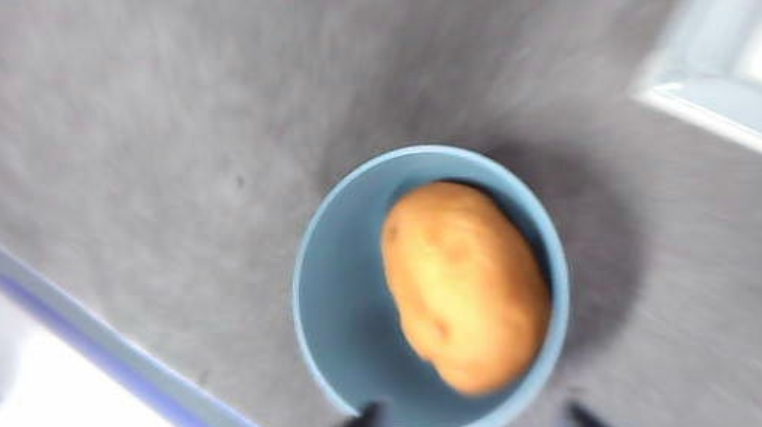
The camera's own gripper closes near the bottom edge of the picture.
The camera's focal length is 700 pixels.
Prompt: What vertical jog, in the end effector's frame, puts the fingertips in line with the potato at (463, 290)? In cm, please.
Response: 2.9 cm down

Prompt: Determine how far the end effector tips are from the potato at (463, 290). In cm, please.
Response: 13.9 cm

